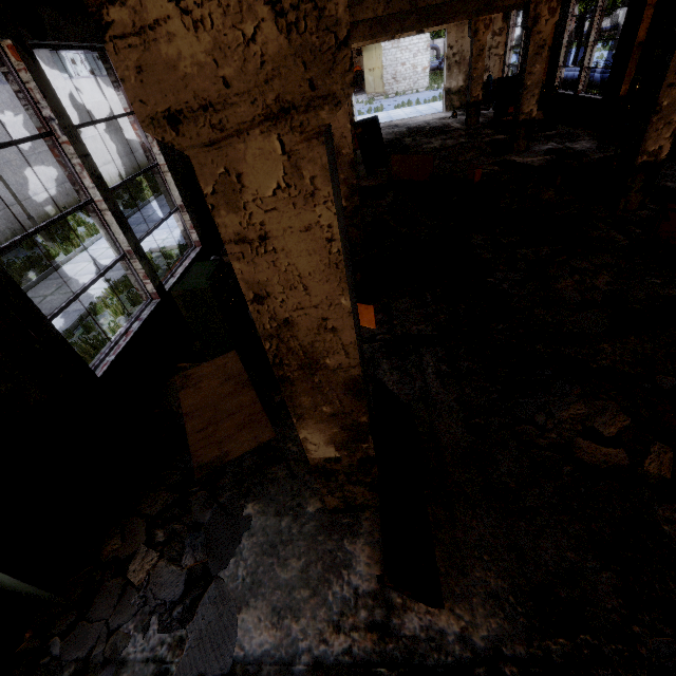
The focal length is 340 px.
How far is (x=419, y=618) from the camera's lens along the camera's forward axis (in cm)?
269

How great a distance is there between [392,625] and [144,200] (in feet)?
59.3

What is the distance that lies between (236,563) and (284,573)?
1.63ft

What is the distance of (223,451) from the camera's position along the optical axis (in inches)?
127

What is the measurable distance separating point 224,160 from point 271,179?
197 millimetres

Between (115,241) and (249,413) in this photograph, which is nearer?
(249,413)

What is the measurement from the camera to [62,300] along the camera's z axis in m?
8.66

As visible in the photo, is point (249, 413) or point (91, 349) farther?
point (91, 349)

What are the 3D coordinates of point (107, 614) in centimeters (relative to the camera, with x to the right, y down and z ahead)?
(-208, 249, 304)

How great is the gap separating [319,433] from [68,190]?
1937 cm

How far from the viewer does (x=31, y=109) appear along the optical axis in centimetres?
383

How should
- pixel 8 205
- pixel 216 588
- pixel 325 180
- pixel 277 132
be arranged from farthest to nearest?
pixel 8 205, pixel 216 588, pixel 325 180, pixel 277 132

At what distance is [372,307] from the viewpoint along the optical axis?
17.6 ft

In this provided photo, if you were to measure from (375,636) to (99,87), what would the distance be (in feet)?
84.3

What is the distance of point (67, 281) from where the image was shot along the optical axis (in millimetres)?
9609

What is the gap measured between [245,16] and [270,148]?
379mm

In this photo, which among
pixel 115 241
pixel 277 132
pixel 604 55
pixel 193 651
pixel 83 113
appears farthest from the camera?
pixel 604 55

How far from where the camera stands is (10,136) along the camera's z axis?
1319 cm

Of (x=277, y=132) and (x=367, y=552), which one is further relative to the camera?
(x=367, y=552)

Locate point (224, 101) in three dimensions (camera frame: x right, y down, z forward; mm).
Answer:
(-416, -866, 1239)

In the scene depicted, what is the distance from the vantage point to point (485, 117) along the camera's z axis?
17609mm

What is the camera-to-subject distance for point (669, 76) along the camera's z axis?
5809 mm

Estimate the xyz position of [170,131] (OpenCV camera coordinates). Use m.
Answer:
(-0.65, -0.80, 1.30)
